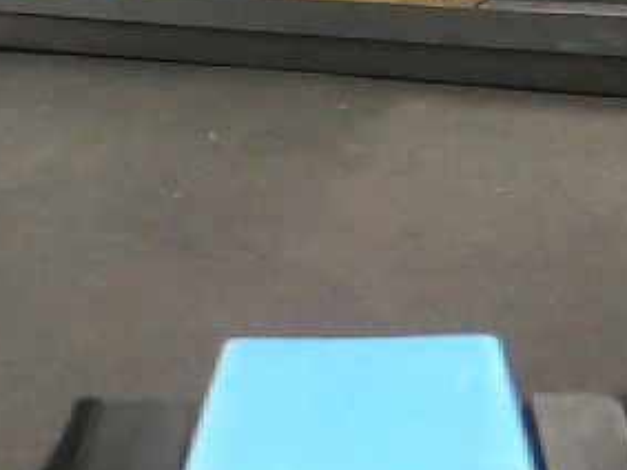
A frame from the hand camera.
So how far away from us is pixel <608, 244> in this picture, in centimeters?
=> Pixel <608, 244> sits about 74.8 cm away.
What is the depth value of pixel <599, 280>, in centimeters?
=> Looks like 70.9 cm.
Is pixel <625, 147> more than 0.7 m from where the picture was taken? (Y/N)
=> Y
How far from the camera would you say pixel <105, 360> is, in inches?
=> About 26.0 in from the camera.
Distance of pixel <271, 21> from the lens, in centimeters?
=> Looks like 105.1 cm.
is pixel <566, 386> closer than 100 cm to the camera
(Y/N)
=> Y
